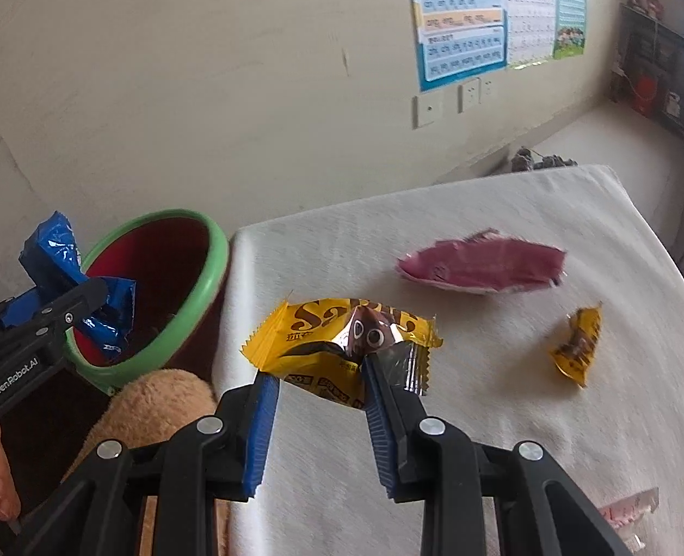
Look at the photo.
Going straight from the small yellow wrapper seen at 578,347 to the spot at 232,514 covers 0.293 m.
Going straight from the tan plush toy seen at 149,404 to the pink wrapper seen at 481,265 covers 0.279 m.
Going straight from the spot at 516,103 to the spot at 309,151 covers 0.813 m.
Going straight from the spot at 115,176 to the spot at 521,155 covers 1.195 m.
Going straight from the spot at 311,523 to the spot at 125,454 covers 0.198 m.
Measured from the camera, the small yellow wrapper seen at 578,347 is 0.219 m away.
